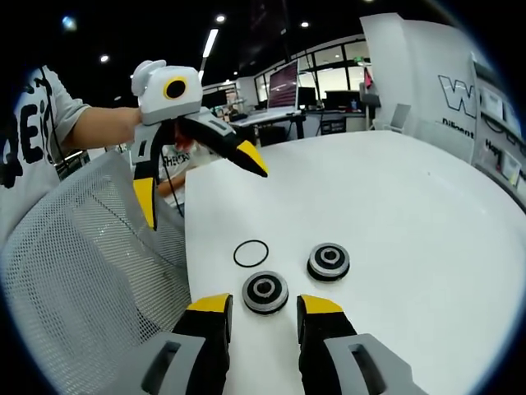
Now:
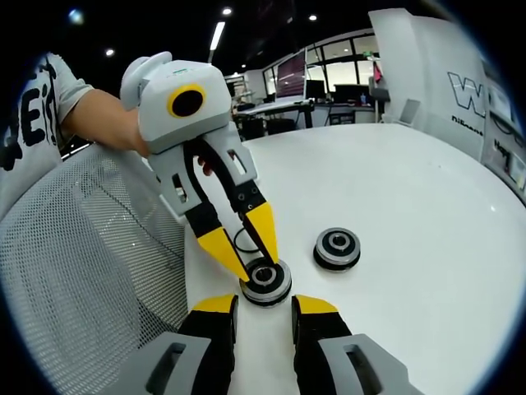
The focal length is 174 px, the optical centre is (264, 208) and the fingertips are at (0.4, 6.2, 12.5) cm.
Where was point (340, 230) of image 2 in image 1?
[331, 245]
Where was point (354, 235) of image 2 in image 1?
[344, 250]
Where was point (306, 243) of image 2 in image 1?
[300, 257]
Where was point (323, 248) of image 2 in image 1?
[315, 262]
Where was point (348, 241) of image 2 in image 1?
[339, 255]
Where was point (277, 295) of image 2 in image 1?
[276, 305]
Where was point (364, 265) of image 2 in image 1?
[353, 275]
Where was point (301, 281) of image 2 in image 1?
[296, 291]
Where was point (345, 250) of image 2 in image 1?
[336, 263]
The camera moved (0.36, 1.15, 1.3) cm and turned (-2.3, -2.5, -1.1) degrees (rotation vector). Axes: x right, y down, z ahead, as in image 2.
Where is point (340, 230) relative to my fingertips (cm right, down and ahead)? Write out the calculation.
In image 1: (331, 245)
Lens distortion: small
Without the rotation = (331, 245) rotated by (2.3, 2.5, 1.1) degrees = (339, 240)
Disparity in y = 240 - 230 = 10 px
Pixels from centre = 240 - 208 = 32 px
Depth = (focal length · move down - pixels from centre · move ahead) / disparity = (174 · 1.15 - 32 · 1.3) / 10 = (200.1 - 41.6) / 10 = 158.5 / 10 = 15.8 cm
Right of the camera ≈ 7.4 cm
Down from the camera ≈ 2.1 cm
Offset = (right, down, depth) - fingertips = (7.4, 2.1, 15.8) - (0.4, 6.2, 12.5) = (7.0, -4.1, 3.3) cm
Between the fingers? no
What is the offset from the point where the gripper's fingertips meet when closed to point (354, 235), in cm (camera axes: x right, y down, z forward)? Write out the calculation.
In image 1: (344, 250)
Lens distortion: small
Without the rotation = (344, 250) rotated by (2.3, 2.5, 1.1) degrees = (352, 245)
Disparity in y = 245 - 235 = 10 px
Pixels from centre = 245 - 208 = 37 px
Depth = (focal length · move down - pixels from centre · move ahead) / disparity = (174 · 1.15 - 37 · 1.3) / 10 = (200.1 - 48.1) / 10 = 152 / 10 = 15.2 cm
Right of the camera ≈ 8.7 cm
Down from the camera ≈ 2.6 cm
Offset = (right, down, depth) - fingertips = (8.7, 2.6, 15.2) - (0.4, 6.2, 12.5) = (8.3, -3.6, 2.7) cm
Between the fingers? no
